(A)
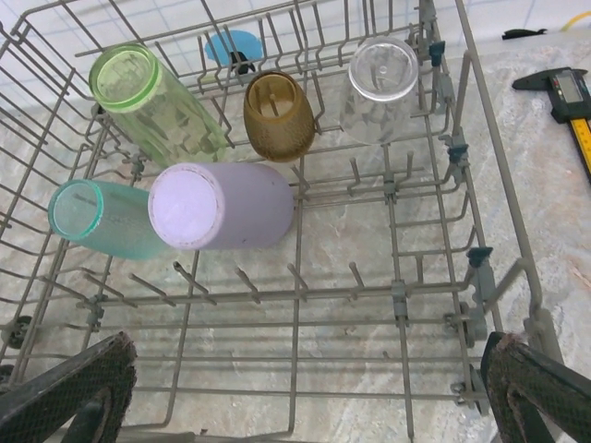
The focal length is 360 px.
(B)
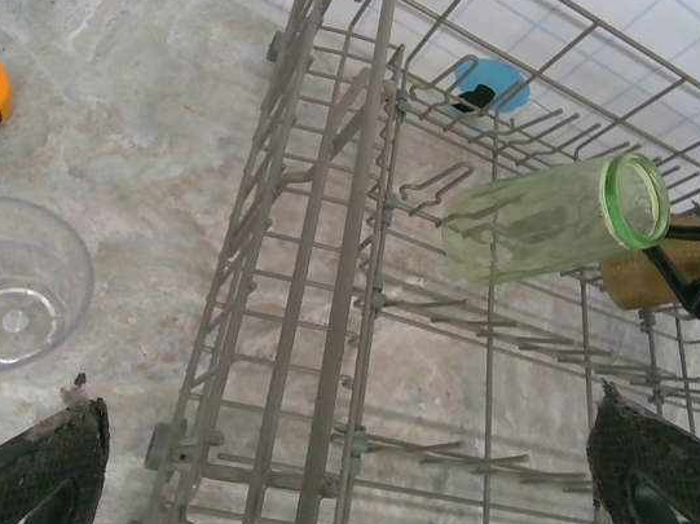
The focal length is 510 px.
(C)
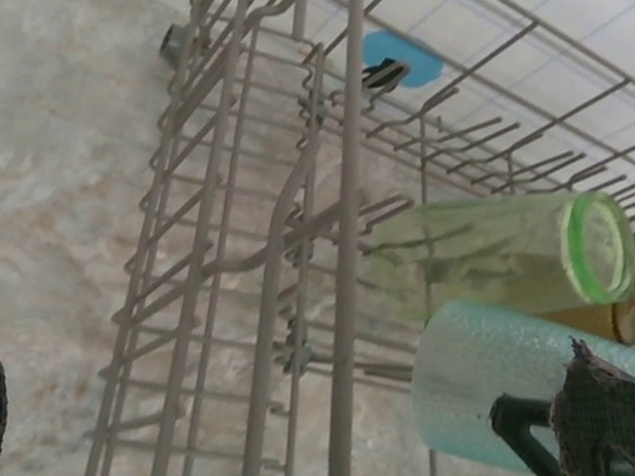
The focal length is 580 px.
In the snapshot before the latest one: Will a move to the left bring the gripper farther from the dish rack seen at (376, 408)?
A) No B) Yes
B
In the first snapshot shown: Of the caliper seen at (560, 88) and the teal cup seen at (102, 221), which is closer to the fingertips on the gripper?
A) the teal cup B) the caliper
A
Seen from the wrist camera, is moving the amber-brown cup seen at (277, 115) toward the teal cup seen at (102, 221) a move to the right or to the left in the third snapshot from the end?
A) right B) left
B
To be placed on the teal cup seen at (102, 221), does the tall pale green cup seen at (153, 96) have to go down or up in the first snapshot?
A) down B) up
A
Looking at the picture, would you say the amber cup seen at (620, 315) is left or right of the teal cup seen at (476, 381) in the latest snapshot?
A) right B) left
A
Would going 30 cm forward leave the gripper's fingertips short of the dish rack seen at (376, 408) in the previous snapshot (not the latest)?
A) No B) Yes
A
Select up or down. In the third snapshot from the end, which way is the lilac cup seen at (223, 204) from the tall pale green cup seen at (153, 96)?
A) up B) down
B
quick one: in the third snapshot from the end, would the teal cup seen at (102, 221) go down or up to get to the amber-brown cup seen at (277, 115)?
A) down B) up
B
